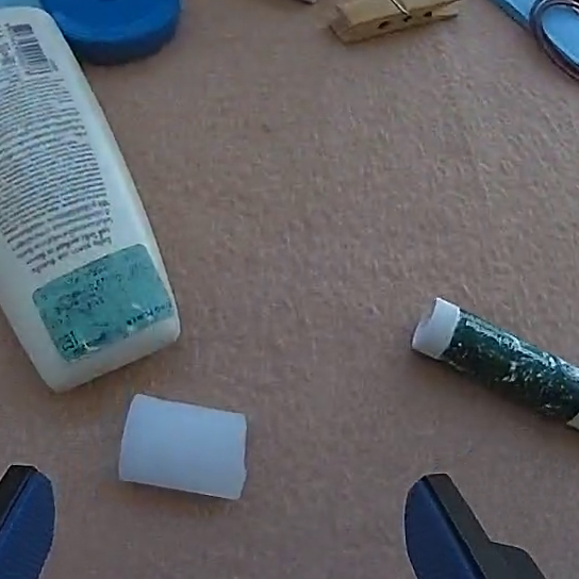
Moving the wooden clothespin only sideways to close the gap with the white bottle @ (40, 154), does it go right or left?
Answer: left
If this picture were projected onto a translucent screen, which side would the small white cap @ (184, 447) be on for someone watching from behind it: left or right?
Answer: right
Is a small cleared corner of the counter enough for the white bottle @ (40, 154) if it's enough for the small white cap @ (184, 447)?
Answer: no
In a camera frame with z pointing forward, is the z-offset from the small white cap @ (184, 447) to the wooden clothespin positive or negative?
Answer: positive
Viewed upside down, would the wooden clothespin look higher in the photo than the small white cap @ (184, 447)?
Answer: no
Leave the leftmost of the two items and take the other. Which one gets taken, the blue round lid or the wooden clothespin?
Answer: the wooden clothespin
